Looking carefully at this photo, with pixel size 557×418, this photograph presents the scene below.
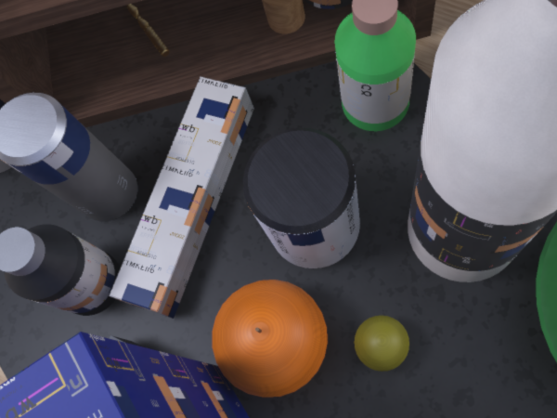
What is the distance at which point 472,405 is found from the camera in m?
0.430

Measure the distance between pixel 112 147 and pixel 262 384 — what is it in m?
0.263

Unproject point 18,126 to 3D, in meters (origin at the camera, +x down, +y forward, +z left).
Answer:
(-0.054, 0.404, 0.171)

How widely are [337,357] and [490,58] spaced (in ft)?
0.948

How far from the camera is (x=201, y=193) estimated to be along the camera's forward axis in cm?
47.4

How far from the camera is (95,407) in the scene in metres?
0.241

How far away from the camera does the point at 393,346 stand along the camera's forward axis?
0.415 m

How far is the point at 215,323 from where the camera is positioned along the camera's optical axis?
0.420 m

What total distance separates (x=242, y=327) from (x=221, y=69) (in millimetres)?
243

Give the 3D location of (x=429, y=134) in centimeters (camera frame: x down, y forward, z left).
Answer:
(-3.7, 29.1, -7.4)

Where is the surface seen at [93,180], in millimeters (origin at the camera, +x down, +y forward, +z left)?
(-21, 452, 137)

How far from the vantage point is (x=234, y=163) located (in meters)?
0.520

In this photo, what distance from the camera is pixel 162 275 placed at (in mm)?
458

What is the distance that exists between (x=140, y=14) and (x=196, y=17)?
54mm

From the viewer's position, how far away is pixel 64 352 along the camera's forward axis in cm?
25.0

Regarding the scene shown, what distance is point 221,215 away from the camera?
1.663ft

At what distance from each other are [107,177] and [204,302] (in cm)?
12.3
